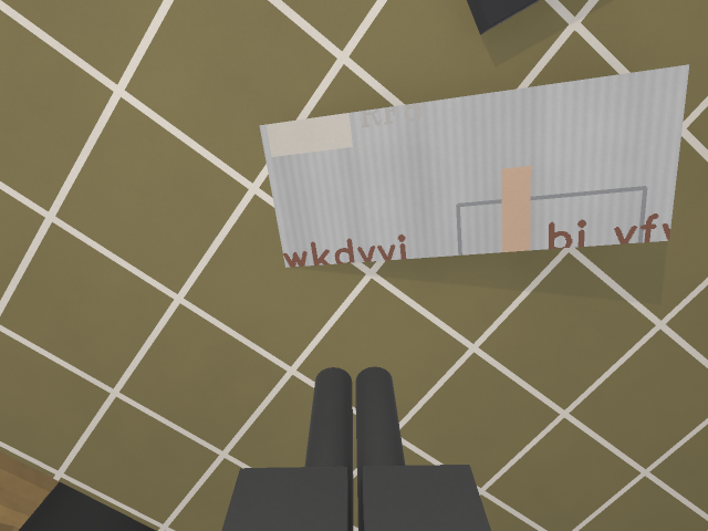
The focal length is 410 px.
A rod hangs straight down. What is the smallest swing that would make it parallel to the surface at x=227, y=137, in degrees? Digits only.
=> 90
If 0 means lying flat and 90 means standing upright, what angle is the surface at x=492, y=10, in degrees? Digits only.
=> 0
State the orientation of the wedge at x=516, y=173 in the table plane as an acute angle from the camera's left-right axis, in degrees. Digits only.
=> 7
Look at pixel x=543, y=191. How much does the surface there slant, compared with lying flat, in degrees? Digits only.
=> 10
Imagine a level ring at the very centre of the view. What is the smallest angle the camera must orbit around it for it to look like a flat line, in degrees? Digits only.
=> 72
